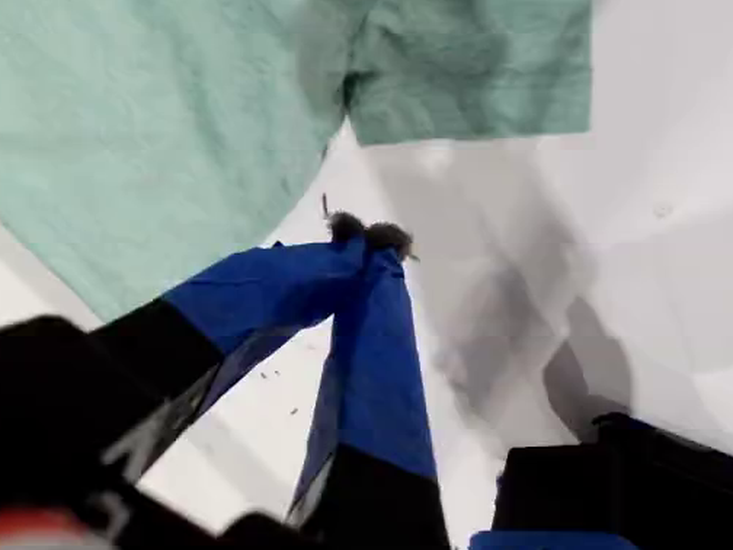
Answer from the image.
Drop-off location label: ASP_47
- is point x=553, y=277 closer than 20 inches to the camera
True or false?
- True.
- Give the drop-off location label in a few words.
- ASP_47
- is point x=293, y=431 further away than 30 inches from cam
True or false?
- False.
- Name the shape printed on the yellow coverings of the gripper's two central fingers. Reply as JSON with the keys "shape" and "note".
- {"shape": null, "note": "The coverings on the fingers are blue, not yellow, and no printed shape is plain to see on them."}
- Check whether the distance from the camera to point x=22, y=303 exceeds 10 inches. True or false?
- True.
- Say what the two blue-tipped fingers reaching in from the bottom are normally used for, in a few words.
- Gripping and picking things up
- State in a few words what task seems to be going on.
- Handling green fabric on a white surface
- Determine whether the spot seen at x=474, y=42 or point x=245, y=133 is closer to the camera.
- The spot seen at x=474, y=42.
